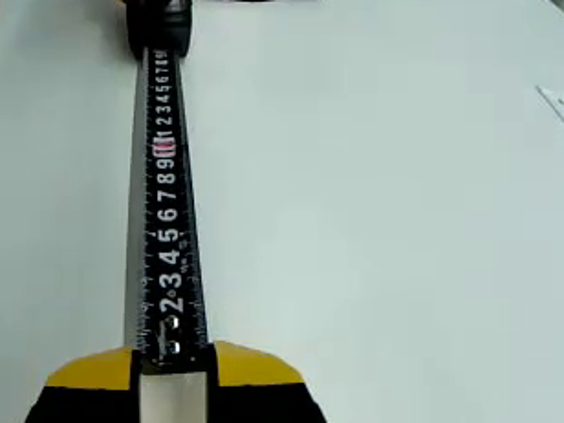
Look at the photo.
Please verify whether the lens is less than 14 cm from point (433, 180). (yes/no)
no
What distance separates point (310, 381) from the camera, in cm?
around 14.1 cm
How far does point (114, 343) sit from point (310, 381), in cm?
around 7.6 cm
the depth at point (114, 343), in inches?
around 5.2 in
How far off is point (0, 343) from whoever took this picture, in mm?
around 117 mm
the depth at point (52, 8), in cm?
around 27.7 cm
